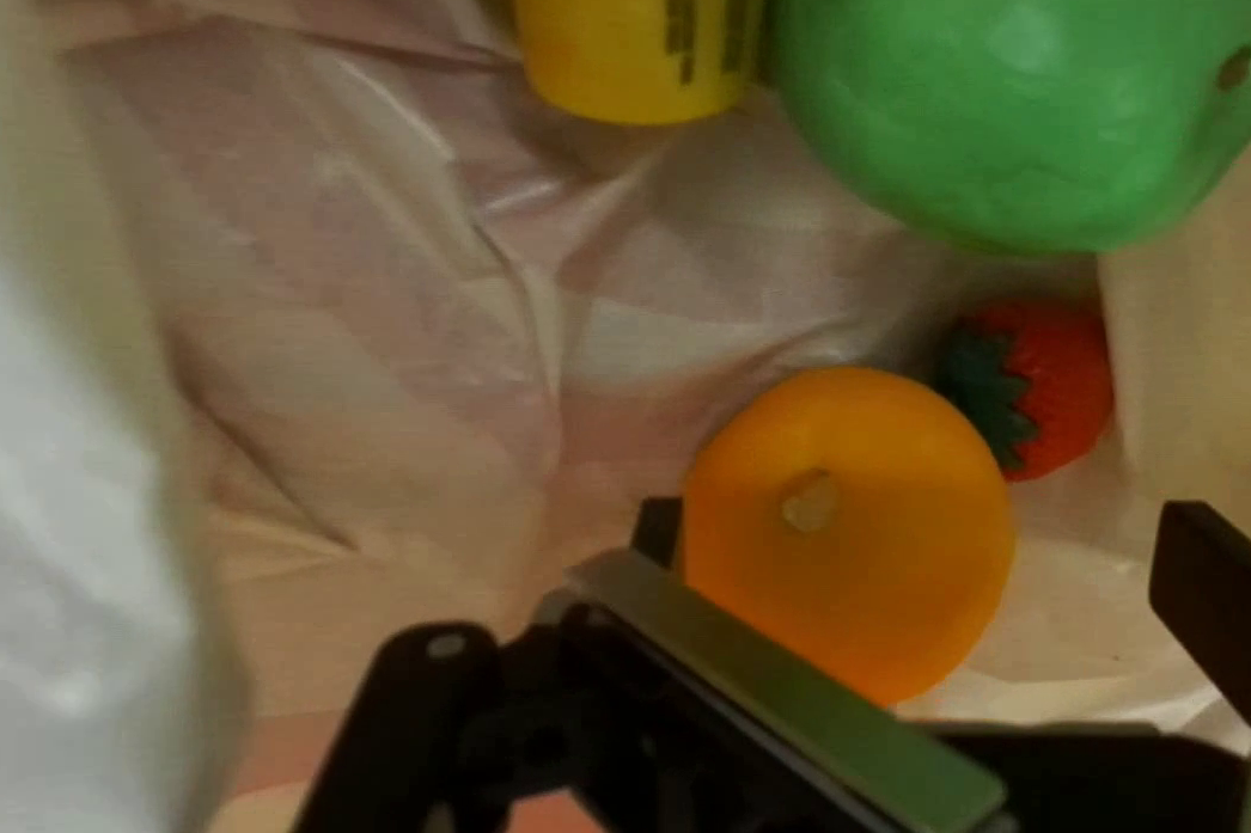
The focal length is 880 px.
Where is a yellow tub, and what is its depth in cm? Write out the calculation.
Position in the image: (640, 44)
Endpoints: (519, 49), (758, 49)
Apparent size = 758 - 519 = 239 px
Real size ≈ 3.5 cm
Depth = focal length * real size / apparent size = 880 * 3.5 / 239 = 12.9 cm
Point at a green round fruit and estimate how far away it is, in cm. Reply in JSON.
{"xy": [1041, 92], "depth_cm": 11.3}
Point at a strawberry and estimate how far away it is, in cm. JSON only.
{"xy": [1059, 384], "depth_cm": 19.4}
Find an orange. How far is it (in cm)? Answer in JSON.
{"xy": [849, 546], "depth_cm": 17.9}
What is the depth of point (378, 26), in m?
0.136
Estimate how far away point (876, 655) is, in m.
0.173
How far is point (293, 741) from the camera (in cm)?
22.1
